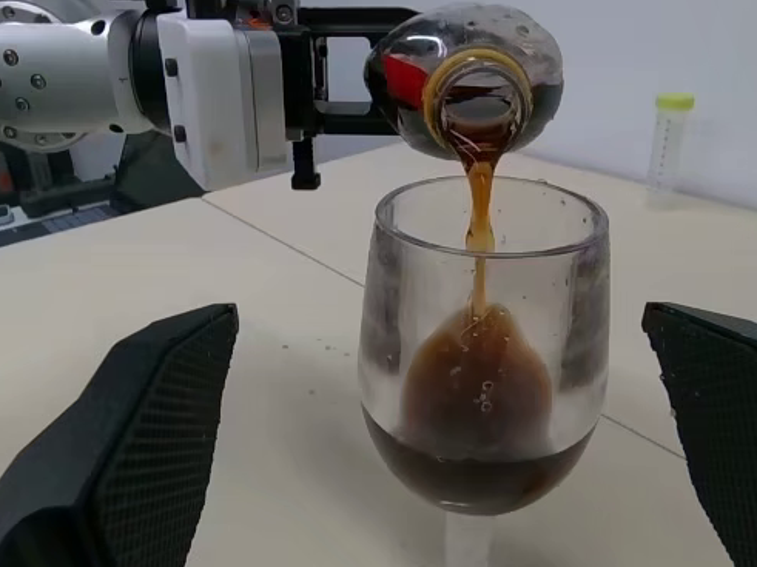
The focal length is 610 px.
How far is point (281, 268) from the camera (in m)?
0.495
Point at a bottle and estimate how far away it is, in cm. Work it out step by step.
Location: (464, 79)
Edges: (398, 133), (540, 27)
Size in pixels = sqrt((540 - 398)^2 + (133 - 27)^2) = 177 px
Physical size: about 4.9 cm
Distance = focal length * physical size / size in pixels = 610 * 4.9 / 177 = 16.9 cm
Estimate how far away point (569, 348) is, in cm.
15.6
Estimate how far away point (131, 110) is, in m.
0.232
